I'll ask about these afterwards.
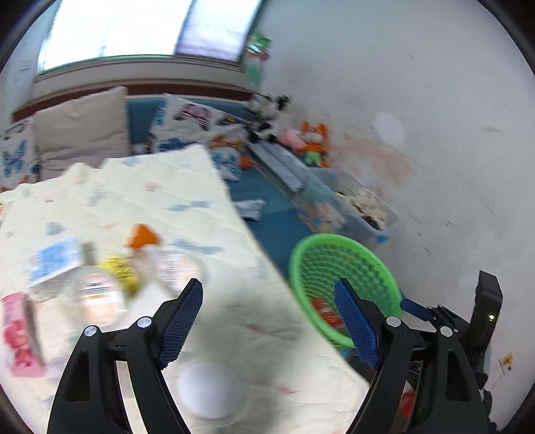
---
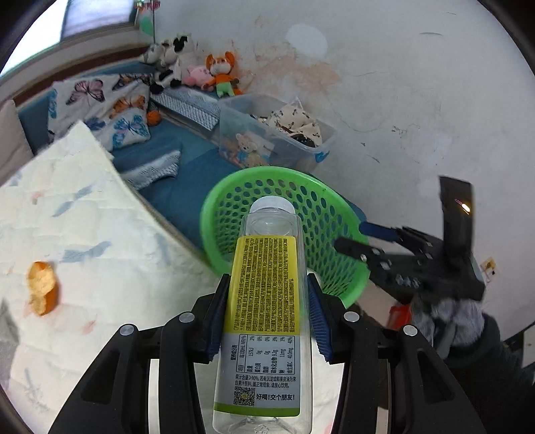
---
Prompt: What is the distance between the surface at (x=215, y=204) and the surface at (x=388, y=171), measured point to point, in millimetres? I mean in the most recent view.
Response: about 786 mm

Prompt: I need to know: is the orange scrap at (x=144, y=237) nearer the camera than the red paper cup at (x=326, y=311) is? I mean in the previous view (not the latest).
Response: yes

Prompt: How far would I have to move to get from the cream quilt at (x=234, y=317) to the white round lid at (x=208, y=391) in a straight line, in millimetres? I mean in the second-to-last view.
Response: about 111 mm

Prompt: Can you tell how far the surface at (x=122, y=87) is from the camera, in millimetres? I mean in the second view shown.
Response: about 660 mm

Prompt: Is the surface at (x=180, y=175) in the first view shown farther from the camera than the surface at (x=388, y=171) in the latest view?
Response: no

